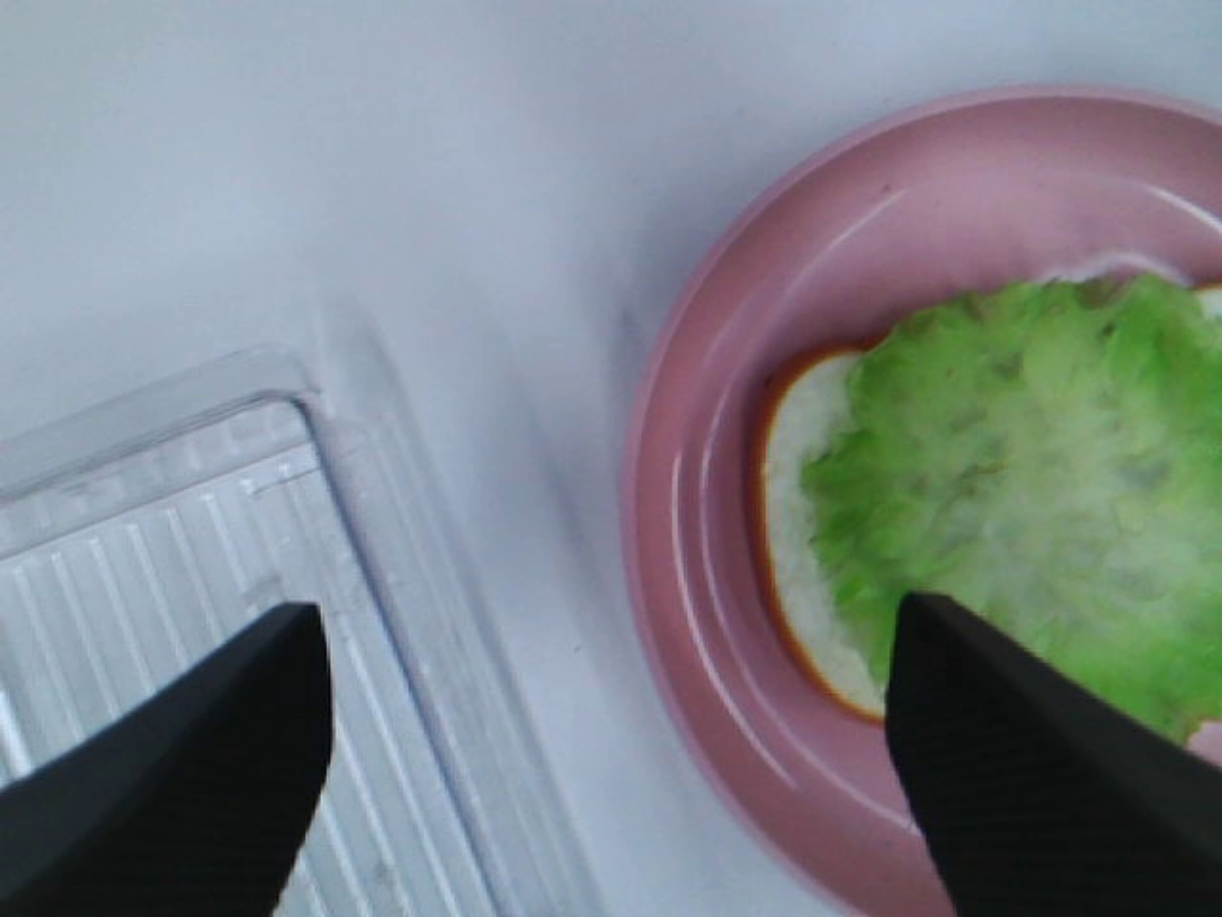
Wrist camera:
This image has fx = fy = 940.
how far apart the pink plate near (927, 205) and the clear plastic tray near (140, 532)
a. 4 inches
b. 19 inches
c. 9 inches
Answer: c
